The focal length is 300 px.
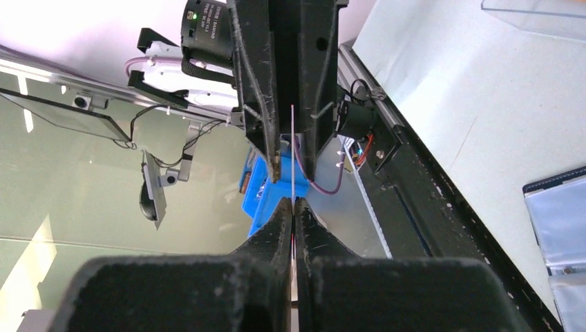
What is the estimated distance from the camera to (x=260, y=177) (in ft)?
2.73

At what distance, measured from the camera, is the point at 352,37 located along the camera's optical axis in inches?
29.42

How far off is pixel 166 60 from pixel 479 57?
41.4cm

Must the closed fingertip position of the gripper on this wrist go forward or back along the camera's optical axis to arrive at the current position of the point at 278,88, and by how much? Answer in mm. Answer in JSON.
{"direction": "forward", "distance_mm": 50}

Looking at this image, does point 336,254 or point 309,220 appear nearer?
point 336,254

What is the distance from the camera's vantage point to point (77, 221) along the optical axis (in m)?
1.38

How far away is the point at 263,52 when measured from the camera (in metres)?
0.17

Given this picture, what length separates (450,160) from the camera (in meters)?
0.37

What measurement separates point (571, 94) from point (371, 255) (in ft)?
1.05

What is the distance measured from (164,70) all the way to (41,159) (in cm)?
119.7

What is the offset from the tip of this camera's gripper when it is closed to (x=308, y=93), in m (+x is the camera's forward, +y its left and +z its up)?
(0.013, -0.008, 0.057)

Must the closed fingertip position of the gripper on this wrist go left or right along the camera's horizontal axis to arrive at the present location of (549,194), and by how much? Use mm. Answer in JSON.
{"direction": "right", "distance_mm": 222}

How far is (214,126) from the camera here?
2.776ft

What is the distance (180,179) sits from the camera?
0.91 m

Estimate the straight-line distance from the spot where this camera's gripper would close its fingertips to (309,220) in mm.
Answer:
41

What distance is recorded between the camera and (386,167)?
1.592 feet

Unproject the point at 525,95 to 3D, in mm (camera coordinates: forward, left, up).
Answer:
(305, -239, 75)

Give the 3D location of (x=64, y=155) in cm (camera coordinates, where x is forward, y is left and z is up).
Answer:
(125.3, 98.4, 4.9)

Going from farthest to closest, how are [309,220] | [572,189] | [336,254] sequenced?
1. [572,189]
2. [309,220]
3. [336,254]

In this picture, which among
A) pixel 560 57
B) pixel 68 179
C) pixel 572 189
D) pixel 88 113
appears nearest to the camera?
pixel 572 189

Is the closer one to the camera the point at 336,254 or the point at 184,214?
the point at 336,254

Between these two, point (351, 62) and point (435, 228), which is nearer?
point (435, 228)

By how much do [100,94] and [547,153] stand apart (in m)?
0.89

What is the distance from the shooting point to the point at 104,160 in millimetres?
1315

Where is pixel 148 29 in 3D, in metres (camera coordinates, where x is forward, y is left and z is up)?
(0.431, 0.214, 0.202)

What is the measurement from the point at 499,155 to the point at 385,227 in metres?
0.19

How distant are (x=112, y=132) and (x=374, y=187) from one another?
2.270 feet
